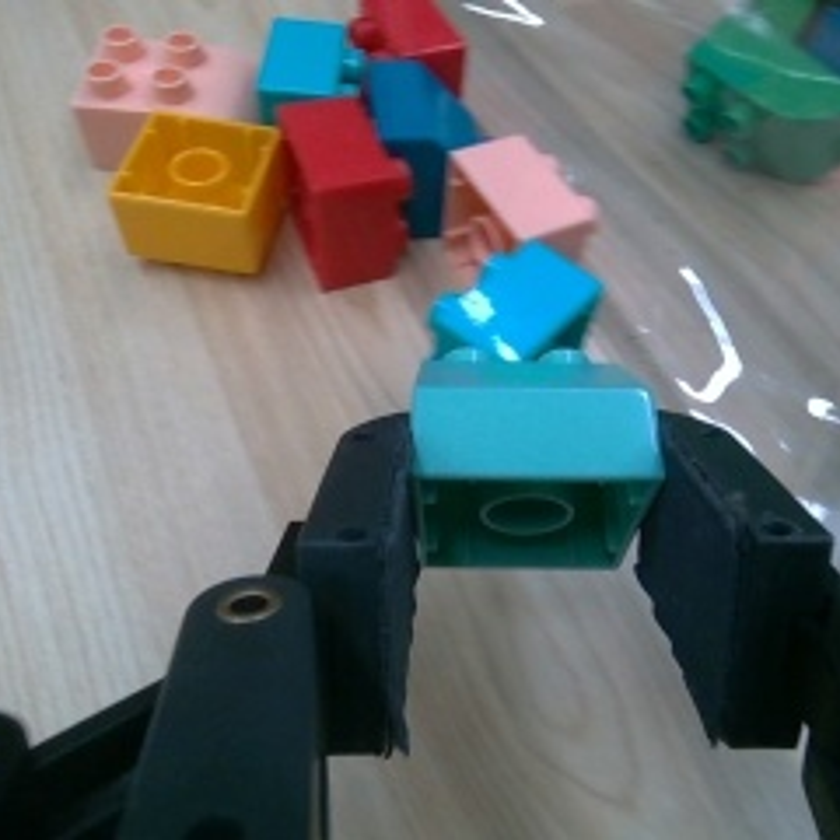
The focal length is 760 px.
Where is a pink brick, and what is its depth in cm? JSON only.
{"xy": [176, 75], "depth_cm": 19.3}
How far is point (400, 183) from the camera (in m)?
0.17
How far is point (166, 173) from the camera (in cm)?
18.7
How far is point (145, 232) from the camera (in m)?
0.17
